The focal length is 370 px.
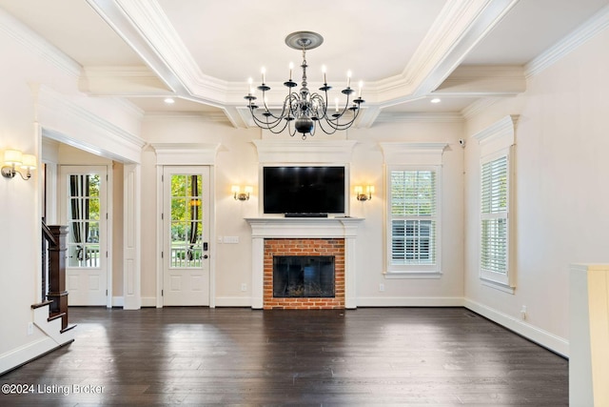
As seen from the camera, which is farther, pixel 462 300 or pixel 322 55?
pixel 462 300

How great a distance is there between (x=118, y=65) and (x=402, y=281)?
5.16 meters

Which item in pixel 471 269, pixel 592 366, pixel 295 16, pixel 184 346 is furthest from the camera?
pixel 471 269

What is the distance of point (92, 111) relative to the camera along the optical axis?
15.5 feet

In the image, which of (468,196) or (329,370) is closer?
(329,370)

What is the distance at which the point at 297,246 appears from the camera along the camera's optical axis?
6.18 meters

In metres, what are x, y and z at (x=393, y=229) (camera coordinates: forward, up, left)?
(6.24, -0.43, -1.48)

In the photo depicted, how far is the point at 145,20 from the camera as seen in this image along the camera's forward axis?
330cm

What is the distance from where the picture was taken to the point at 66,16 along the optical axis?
3.40 m

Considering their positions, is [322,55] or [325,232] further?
[325,232]

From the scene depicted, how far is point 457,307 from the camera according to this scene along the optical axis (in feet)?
20.2

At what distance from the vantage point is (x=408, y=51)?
425 cm

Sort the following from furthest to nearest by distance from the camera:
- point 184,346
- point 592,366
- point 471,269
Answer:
point 471,269, point 184,346, point 592,366

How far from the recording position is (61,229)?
4.46 meters

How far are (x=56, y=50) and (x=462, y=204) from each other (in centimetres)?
601

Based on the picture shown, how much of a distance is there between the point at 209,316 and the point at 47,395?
2605 mm

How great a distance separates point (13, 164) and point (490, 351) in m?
5.12

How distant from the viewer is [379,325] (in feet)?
16.6

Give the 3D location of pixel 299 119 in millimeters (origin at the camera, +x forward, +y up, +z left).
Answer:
(3551, 794, 50)

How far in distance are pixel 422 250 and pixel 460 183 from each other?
129cm

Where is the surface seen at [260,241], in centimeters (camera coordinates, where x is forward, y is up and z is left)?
(617, -63, 73)

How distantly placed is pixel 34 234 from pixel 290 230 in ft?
11.3

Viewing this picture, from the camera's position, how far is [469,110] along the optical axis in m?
5.94
